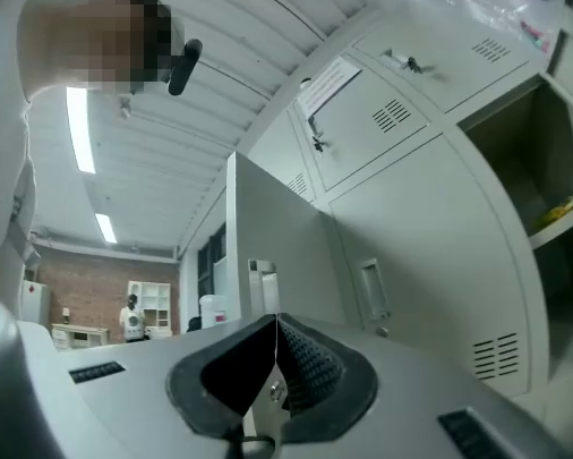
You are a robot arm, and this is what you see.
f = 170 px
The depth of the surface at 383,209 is 28.2 centimetres.
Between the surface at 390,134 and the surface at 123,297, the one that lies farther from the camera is the surface at 123,297.
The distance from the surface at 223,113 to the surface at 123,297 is 437.1 centimetres.
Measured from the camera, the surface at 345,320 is 29.7 centimetres away.
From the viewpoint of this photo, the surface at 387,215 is 27.4 centimetres away.
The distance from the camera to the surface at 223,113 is 142.6 centimetres.
